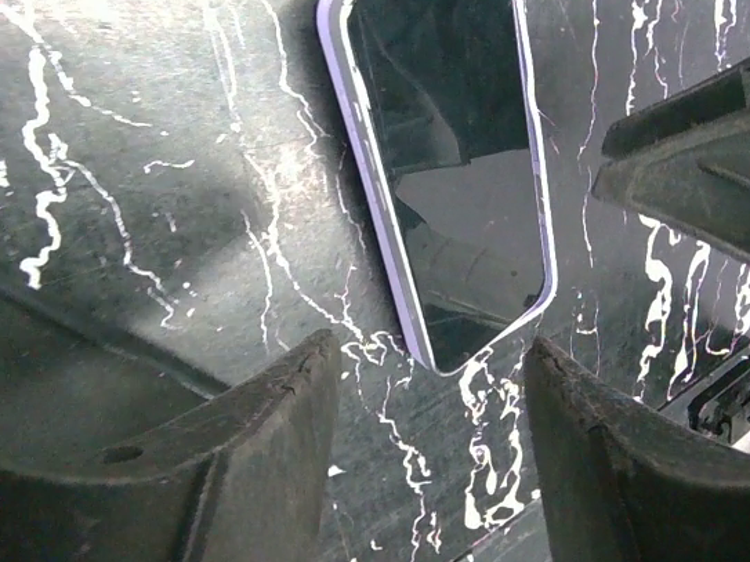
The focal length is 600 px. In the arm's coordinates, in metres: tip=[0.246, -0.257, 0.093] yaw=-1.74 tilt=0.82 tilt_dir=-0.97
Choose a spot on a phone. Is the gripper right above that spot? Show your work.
Phone: at (419, 17)
Going straight down, the gripper lands at: (300, 267)
Error right in the picture ≈ 0.032 m
Error up in the picture ≈ 0.080 m
Picture right, in the arm's axes = (cos(yaw), sin(yaw)) = (cos(-1.74), sin(-1.74)) = (-0.168, -0.986)
Picture up, in the arm's axes = (-sin(yaw), cos(yaw)) = (0.986, -0.168)
Move = error right * picture right + error up * picture up = 0.032 * (-0.168, -0.986) + 0.080 * (0.986, -0.168) = (0.074, -0.045) m
Goal = tip + move = (0.246, -0.257) + (0.074, -0.045) = (0.320, -0.302) m
Length of the move = sqrt(0.074^2 + (-0.045)^2) = 0.087 m
Lined up (within 0.02 m)? 0.087 >= 0.02, so no
